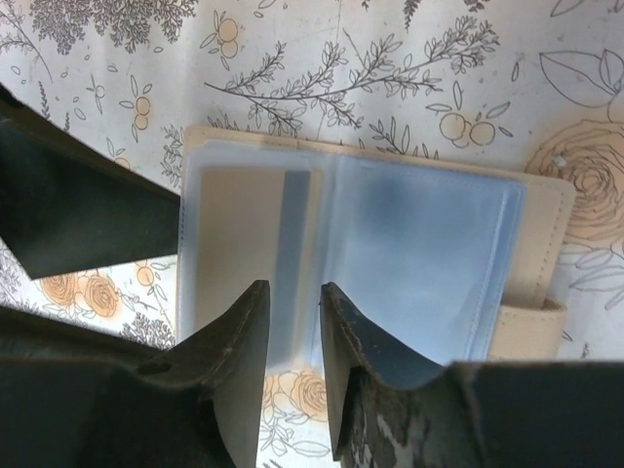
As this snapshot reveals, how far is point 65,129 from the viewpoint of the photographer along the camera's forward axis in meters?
0.24

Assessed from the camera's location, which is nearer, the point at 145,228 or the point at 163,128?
the point at 145,228

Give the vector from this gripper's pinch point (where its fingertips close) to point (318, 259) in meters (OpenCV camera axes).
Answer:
(0.009, -0.009, 0.034)

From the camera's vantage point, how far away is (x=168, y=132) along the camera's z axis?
206mm

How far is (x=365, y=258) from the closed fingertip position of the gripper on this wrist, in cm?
4.0

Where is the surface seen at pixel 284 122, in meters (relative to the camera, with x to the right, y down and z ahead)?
(-0.012, -0.048, 0.180)

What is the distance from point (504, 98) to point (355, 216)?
0.221ft

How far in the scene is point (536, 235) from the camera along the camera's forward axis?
14.1 centimetres

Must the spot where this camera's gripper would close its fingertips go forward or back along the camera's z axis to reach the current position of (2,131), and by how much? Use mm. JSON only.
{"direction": "back", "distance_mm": 27}

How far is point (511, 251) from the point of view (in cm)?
14.6

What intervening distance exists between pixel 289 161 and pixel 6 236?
0.10 meters

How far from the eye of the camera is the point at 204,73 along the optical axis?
0.629 feet

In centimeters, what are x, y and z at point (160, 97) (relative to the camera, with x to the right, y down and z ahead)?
(-7.4, -6.7, 20.4)

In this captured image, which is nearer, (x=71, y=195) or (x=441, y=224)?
(x=71, y=195)

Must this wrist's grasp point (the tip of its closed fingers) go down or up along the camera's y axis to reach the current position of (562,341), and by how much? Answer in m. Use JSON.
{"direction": "down", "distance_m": 0.018}

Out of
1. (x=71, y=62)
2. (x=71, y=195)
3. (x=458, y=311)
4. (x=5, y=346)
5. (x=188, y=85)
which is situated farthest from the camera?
(x=71, y=62)

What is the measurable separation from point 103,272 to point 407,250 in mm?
180

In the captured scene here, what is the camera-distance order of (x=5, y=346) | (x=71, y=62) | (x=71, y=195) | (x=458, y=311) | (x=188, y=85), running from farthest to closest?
(x=71, y=62), (x=188, y=85), (x=458, y=311), (x=71, y=195), (x=5, y=346)

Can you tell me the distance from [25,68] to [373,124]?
0.21m

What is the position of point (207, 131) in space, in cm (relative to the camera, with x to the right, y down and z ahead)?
(-4.8, -4.7, 19.2)

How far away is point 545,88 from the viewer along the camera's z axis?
140 mm

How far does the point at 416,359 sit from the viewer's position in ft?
0.26

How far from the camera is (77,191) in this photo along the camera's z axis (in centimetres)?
13.6

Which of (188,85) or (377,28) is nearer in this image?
(377,28)

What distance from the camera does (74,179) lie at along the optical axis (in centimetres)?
13.3

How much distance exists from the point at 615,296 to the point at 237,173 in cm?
13.4

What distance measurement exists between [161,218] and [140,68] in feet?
0.34
